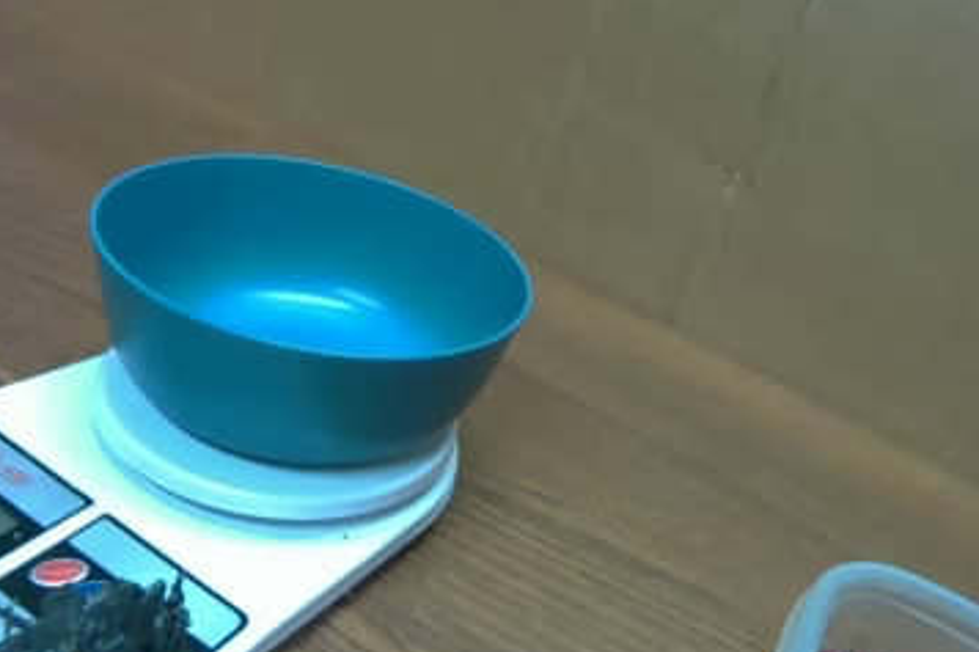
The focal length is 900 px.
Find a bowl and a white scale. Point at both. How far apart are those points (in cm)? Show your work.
Bowl: at (320, 298), depth ≈ 42.1 cm
White scale: at (39, 491), depth ≈ 30.1 cm
Difference across the image ≈ 8.6 cm
Depth difference = 42.1 − 30.1 = 12.0 cm
Total distance = √(difference across the image² + depth difference²) = √(8.6² + 12.0²) = 14.8 cm
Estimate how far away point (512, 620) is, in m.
0.350
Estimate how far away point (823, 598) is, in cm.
30.8
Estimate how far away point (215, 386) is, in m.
0.293
